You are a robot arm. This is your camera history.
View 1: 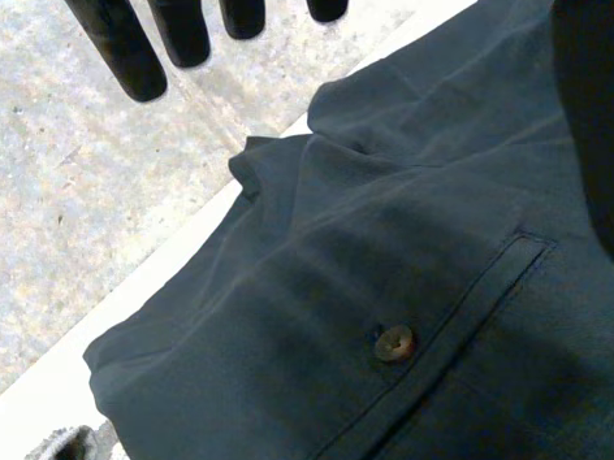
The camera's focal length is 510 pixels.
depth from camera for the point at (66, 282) 58.2 cm
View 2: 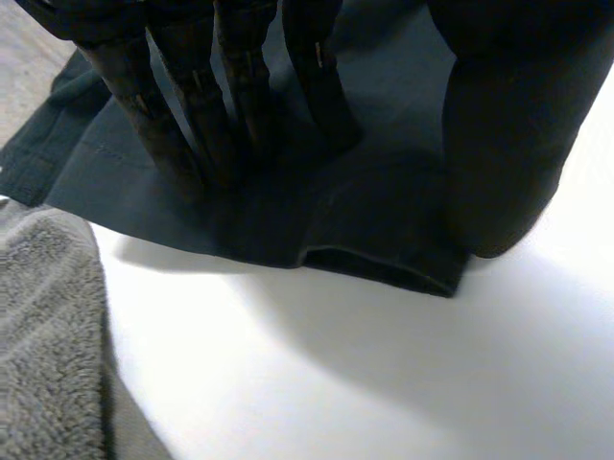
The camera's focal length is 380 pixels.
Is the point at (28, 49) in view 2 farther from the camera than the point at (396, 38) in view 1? no
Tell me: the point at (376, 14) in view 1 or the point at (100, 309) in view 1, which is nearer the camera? the point at (100, 309) in view 1
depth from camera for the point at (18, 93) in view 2 53.9 cm
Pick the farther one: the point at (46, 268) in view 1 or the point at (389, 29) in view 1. the point at (389, 29) in view 1
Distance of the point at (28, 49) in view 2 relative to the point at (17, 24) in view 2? 3.1 cm
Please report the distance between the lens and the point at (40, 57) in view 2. 54.9 cm
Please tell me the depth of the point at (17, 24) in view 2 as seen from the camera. 52.3 cm
